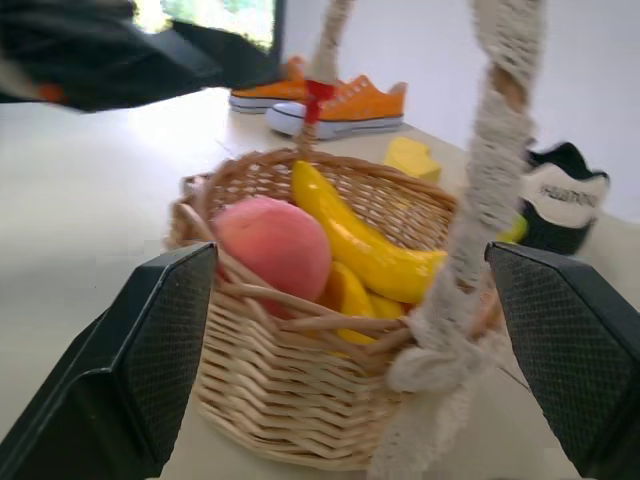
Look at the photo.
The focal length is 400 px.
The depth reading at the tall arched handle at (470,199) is 11.8 centimetres.
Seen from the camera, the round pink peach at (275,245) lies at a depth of 17.7 centimetres.
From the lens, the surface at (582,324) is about 6.6 centimetres away.
